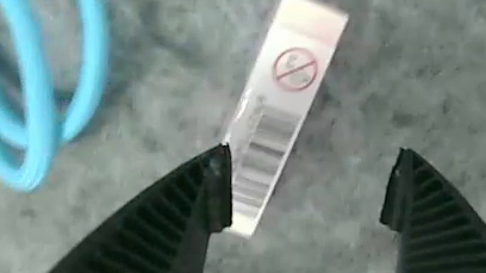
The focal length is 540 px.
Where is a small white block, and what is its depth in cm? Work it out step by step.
Pixel: (279, 106)
Edges: (239, 101), (301, 127)
Size in pixels = √((301 − 239)² + (127 − 101)²) = 67 px
Actual size ≈ 1.9 cm
Distance from the camera = focal length × actual size ÷ size in pixels = 540 × 1.9 ÷ 67 = 15.3 cm
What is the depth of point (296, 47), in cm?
14.5
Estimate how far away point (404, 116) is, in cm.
15.3
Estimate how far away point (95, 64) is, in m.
0.138
